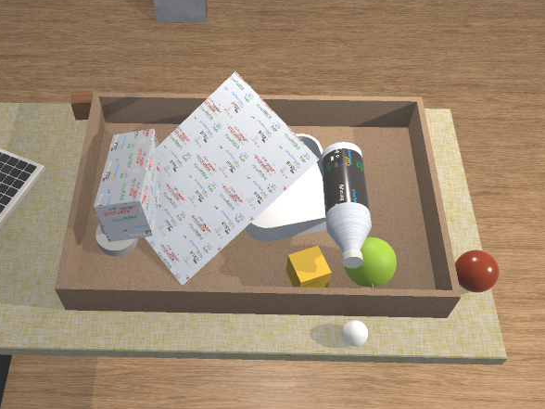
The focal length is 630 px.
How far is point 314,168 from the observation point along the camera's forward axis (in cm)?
115.6

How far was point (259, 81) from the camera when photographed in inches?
88.16

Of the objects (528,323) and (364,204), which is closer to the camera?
(364,204)

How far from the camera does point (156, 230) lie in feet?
3.405

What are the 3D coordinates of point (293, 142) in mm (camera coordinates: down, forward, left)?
(-98, 1005, -33)

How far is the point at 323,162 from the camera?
1053 mm

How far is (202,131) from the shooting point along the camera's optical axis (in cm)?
104.6

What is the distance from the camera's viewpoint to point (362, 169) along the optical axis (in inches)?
40.84

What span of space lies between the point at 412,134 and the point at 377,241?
290mm

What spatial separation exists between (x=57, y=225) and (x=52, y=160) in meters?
0.145

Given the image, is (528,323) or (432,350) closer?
(432,350)

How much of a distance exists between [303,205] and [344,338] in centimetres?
25.5

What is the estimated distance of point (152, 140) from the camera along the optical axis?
105.3 cm

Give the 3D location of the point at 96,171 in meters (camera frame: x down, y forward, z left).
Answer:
(-0.061, 1.132, 0.319)

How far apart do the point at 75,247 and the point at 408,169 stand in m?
0.602

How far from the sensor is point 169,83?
87.10 inches

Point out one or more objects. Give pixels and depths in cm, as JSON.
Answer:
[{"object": "ball", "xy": [476, 271], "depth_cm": 99.0}, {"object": "bottle", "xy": [346, 200], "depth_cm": 97.3}]
